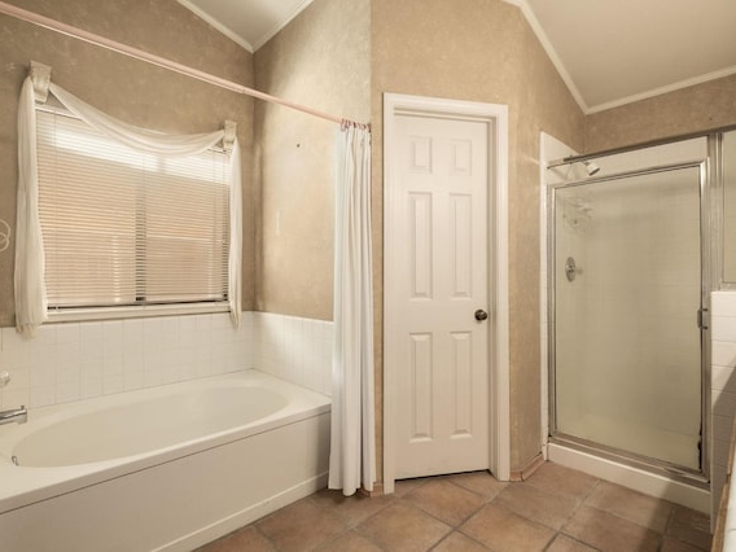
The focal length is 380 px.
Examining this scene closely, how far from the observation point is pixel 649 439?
95.0 inches

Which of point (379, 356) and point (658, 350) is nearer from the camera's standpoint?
point (379, 356)

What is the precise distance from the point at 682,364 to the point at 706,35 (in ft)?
7.03

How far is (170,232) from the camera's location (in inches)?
99.9

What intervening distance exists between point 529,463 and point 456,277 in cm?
120

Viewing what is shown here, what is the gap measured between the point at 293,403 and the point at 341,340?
52 centimetres

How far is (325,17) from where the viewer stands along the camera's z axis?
2355mm

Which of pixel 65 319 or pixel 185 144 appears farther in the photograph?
pixel 185 144

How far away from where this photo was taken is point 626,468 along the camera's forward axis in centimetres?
215

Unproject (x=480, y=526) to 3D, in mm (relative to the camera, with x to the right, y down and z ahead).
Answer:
(523, 1175, 1777)

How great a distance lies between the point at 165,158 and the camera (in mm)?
2508

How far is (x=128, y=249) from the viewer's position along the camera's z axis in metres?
2.36

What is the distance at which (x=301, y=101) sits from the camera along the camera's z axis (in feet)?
8.38

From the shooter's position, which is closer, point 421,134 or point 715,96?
point 421,134

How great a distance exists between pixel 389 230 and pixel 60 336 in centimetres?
195

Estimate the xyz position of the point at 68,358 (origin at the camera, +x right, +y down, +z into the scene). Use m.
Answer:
(-1.72, 0.47, 2.10)

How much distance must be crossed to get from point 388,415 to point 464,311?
740 mm

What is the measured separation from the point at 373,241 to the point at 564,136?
6.17ft

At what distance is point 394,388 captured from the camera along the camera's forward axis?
6.85 ft

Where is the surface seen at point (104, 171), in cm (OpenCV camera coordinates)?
(-162, -64, 225)

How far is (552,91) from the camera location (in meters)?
2.72
